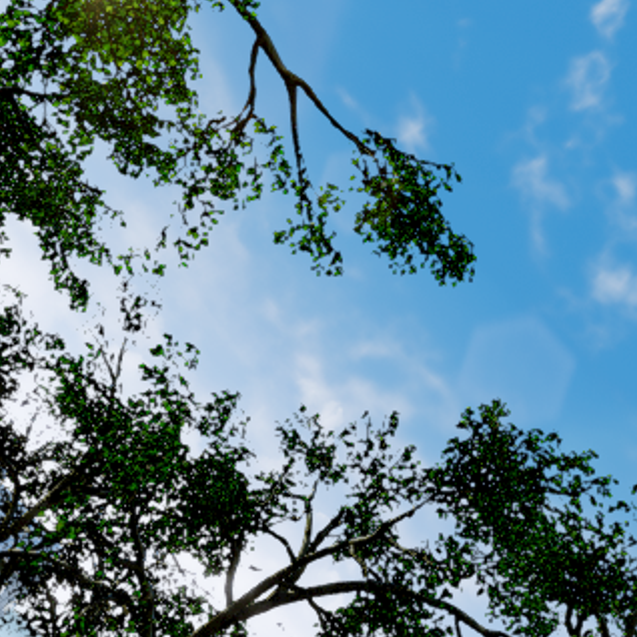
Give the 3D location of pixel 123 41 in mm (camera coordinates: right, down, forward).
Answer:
(-5163, -7744, 18261)

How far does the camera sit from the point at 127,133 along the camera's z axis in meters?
14.8

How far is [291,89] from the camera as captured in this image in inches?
812

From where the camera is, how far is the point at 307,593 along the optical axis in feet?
49.7

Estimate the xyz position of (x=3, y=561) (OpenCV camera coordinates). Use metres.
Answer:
(-22.18, 17.38, 53.41)

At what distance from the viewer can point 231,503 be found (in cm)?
1661

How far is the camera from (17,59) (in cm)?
1872

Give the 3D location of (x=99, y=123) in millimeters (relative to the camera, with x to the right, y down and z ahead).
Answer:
(-4118, -3905, 13186)

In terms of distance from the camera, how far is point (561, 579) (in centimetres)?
2891

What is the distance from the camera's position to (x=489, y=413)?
11.4m

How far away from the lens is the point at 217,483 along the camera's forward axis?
1607cm

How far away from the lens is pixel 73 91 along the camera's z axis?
1379 centimetres
